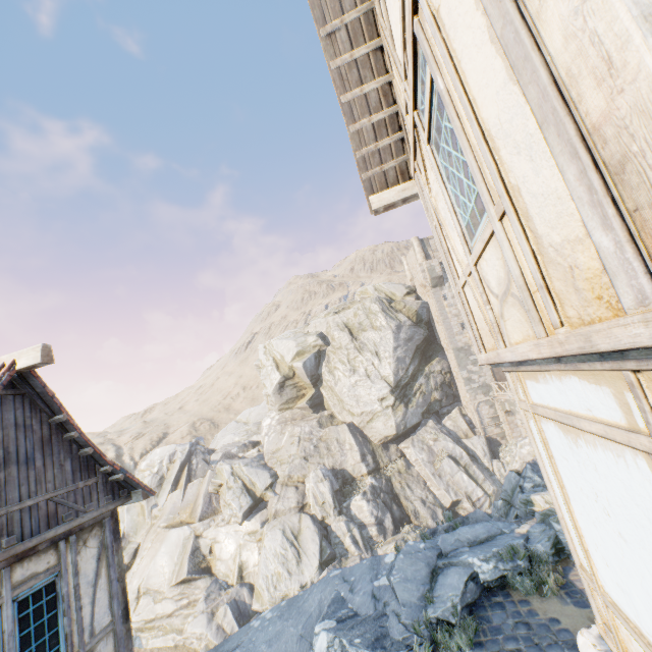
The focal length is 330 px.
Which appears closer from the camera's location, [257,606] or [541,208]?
[541,208]

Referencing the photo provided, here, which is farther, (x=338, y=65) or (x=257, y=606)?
(x=257, y=606)

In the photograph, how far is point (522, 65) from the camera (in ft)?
4.70

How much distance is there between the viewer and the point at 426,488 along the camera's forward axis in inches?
1088

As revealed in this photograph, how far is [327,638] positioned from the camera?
17.1 ft

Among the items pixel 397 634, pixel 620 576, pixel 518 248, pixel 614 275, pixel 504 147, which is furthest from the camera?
pixel 397 634

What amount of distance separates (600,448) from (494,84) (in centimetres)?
248

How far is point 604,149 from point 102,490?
8.54 meters

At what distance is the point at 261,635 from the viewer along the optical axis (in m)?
6.19

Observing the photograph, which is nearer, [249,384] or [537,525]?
[537,525]

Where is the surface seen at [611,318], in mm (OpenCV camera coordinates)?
(1251, -33, 1427)

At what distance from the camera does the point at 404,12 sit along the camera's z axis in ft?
10.9

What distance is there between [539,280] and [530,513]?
9024mm

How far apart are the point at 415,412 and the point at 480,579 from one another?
25781mm

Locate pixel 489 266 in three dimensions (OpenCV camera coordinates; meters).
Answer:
(1.42, -0.52, 2.83)

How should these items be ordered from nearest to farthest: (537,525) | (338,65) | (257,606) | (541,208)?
(541,208) < (338,65) < (537,525) < (257,606)

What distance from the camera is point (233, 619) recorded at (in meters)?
20.3

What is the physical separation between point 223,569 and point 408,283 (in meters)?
32.5

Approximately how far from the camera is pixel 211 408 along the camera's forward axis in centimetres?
5991

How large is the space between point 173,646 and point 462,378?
2965 cm

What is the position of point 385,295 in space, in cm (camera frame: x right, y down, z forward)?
(691, -348, 3778)

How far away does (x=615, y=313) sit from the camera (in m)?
1.39

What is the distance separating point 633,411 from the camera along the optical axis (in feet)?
5.96
